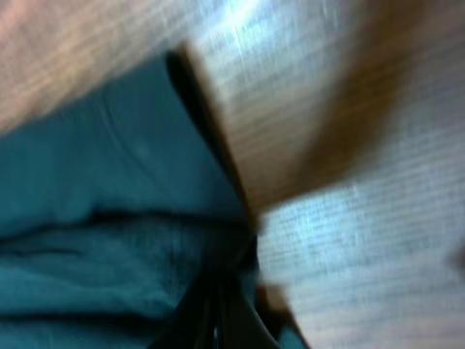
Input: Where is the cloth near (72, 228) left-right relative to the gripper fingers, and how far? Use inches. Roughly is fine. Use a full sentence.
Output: Lining my fingers up with the cloth near (72, 228) takes a sideways move of 2 inches left.
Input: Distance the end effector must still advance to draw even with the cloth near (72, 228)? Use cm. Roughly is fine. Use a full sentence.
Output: In the pointing direction, the distance still to close between the jaws and the cloth near (72, 228) is 3 centimetres.
